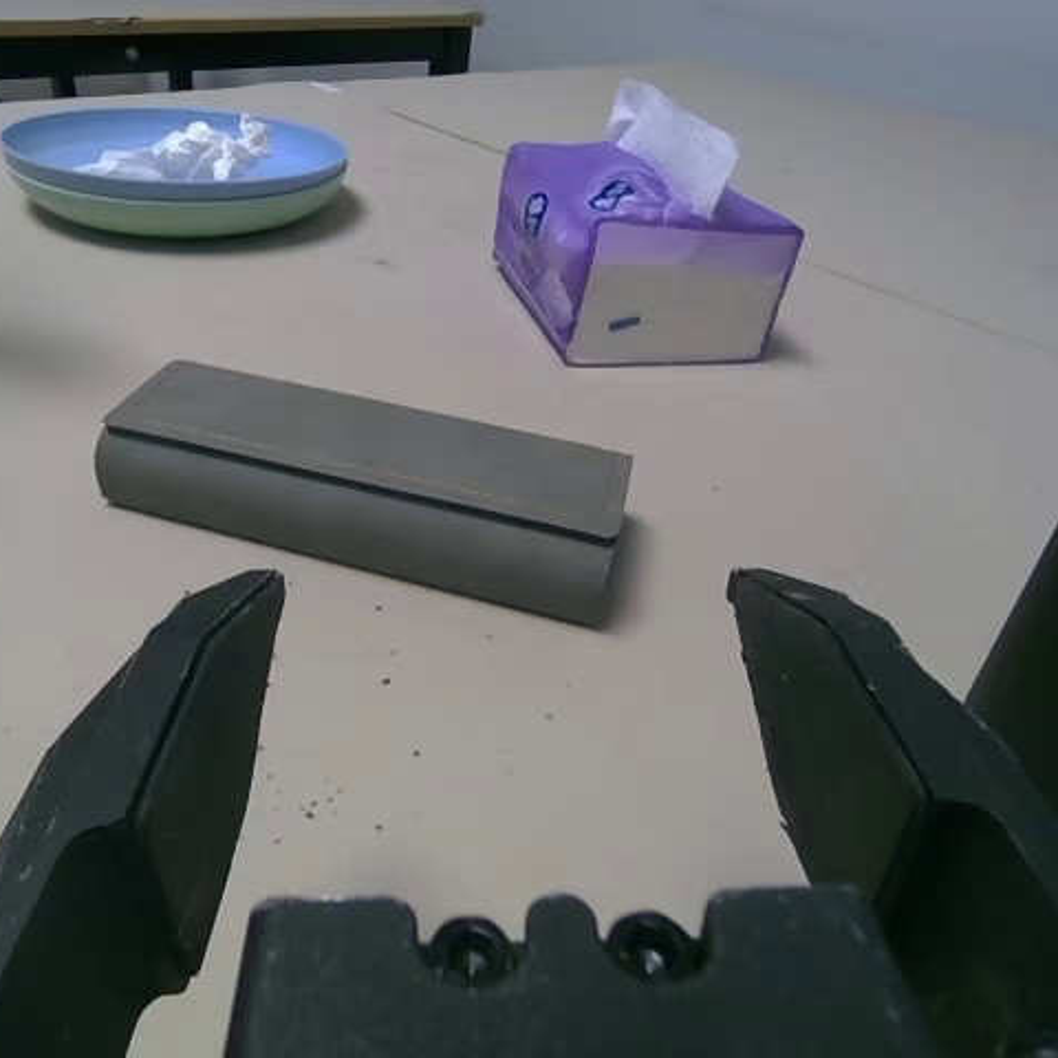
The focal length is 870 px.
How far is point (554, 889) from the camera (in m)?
0.170
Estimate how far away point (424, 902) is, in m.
0.166
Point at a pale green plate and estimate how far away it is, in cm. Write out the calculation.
Location: (95, 210)
Endpoints: (35, 203), (322, 207)
Size in pixels = sqrt((322 - 35)**2 + (207 - 203)**2) = 287 px
True size ~ 14.7 cm
Distance from the camera = focal length * true size / size in pixels = 870 * 14.7 / 287 = 44.6 cm
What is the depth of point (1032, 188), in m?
0.730
